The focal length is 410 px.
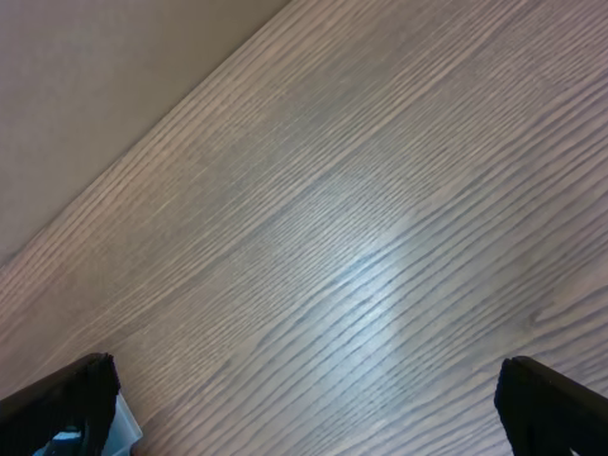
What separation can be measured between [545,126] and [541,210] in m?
0.073

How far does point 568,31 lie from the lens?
1.141ft

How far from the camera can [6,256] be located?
48.9cm

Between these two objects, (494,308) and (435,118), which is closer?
(494,308)

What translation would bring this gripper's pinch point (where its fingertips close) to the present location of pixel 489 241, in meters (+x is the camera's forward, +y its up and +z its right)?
(0.252, 0.023, 0.157)

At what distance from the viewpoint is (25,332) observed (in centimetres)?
47.7

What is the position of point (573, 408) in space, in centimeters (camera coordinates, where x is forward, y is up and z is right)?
(6.9, -3.1, 4.6)

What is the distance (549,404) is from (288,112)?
0.374 metres

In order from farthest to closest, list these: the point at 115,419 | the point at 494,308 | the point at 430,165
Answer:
the point at 115,419
the point at 430,165
the point at 494,308

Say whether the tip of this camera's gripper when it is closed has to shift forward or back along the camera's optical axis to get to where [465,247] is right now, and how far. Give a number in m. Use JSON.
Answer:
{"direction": "forward", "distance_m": 0.257}

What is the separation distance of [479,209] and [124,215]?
36.4 cm

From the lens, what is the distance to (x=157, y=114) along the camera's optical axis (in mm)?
448

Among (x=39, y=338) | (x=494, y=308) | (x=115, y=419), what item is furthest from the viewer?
(x=39, y=338)

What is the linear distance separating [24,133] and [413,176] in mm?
361

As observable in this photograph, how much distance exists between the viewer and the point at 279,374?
386 millimetres

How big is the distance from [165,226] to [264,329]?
0.507ft

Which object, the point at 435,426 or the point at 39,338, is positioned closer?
the point at 435,426

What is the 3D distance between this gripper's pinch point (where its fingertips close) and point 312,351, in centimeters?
29.6

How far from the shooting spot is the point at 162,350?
424 millimetres

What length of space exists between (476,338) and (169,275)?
0.992 ft

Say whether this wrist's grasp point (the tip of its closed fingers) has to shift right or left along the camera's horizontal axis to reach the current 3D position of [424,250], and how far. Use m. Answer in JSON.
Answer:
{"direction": "right", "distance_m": 0.106}

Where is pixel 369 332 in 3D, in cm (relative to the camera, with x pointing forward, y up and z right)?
(36.7, -9.3, 5.8)

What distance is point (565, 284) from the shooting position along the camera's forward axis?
32.8 cm

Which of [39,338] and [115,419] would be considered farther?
[39,338]

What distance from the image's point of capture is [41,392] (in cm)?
7.2

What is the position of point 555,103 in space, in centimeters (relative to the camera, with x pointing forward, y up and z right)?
(34.4, 10.6, 21.3)

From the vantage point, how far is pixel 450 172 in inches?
14.27
